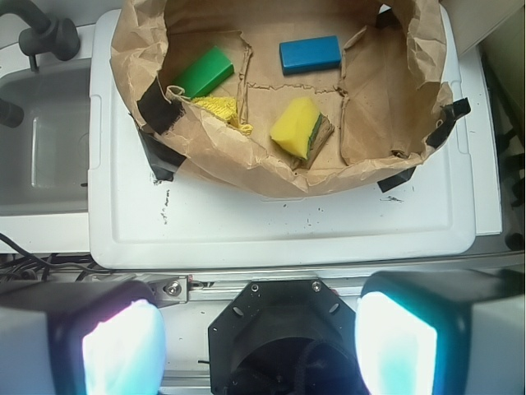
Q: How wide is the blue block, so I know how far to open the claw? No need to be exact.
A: My estimate is 3 centimetres.
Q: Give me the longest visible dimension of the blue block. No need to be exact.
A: 6 centimetres.
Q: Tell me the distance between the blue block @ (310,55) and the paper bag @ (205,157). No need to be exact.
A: Just about 18 centimetres.
